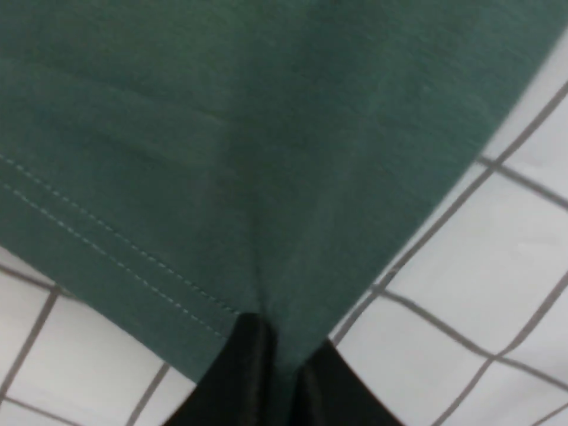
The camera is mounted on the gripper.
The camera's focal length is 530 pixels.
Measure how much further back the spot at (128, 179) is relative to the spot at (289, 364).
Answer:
3.6 centimeters
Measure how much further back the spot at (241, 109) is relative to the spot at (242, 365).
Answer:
3.6 centimeters
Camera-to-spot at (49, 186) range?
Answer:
13.1 centimeters
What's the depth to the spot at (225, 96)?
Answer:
12.4 centimeters
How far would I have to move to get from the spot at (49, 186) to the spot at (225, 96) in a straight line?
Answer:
4.9 centimeters
